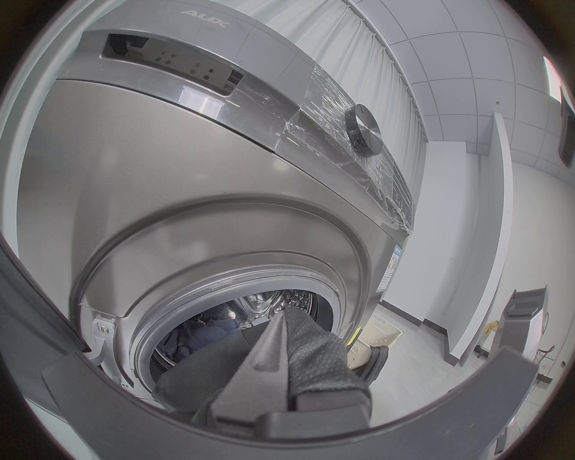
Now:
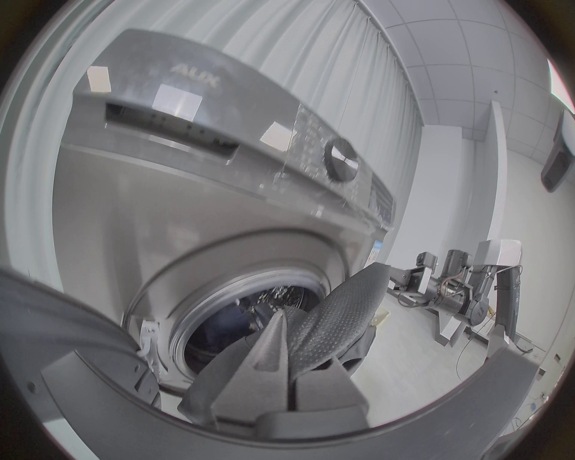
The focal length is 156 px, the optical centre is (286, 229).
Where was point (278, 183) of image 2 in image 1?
[290, 134]
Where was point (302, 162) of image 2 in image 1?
[320, 117]
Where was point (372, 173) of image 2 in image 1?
[393, 163]
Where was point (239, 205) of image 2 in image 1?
[235, 154]
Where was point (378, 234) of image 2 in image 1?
[399, 237]
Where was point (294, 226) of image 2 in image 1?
[308, 202]
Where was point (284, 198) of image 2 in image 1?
[296, 157]
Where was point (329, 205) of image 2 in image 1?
[351, 182]
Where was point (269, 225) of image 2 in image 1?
[274, 192]
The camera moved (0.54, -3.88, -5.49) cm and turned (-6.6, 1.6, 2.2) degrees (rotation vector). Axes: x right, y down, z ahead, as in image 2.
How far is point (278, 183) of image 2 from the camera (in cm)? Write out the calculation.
Same point in image 1: (290, 134)
Lens distortion: too large to triangulate
Depth by eye ~ 15.7 cm
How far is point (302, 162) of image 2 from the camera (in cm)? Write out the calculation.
Same point in image 1: (320, 117)
Lens distortion: too large to triangulate
Depth by eye ~ 15.9 cm
